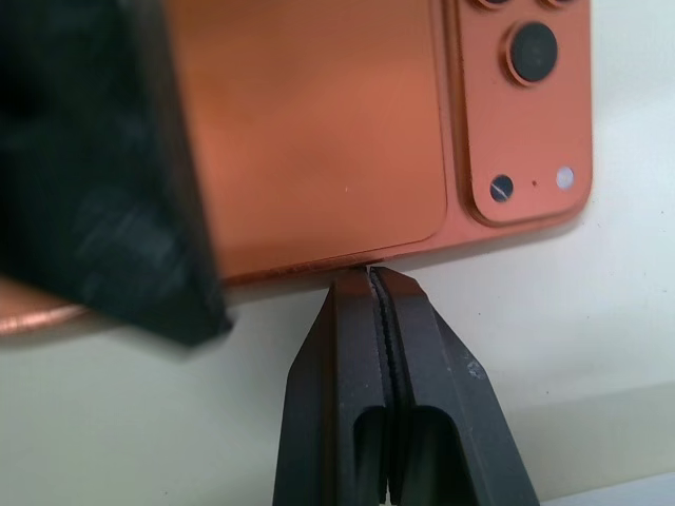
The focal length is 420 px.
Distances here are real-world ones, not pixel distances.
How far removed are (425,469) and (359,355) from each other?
19mm

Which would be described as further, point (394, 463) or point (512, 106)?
point (512, 106)

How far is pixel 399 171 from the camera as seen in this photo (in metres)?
0.087

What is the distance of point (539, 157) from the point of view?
9.0 centimetres

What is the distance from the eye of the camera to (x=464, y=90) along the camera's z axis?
0.279 ft

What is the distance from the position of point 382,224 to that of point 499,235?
0.094 ft

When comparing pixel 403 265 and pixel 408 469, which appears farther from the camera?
pixel 403 265

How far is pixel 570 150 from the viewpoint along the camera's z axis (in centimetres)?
9.1

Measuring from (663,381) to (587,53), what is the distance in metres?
0.082

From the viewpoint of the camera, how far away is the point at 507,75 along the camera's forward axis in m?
0.086

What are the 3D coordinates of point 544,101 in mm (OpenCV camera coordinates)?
(45, -32, 88)

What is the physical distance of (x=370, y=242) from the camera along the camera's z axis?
0.287 ft

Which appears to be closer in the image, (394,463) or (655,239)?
(394,463)

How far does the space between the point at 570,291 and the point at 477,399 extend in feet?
0.194

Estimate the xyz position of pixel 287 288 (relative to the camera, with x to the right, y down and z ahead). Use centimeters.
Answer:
(-1.0, 0.8, 9.3)

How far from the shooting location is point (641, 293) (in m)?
0.105

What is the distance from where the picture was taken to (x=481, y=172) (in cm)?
8.8

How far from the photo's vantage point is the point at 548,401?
102 mm

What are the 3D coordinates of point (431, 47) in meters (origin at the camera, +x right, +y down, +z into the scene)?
(0.020, -0.042, 0.084)

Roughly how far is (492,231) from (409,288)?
0.097 ft

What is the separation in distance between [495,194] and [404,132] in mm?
24
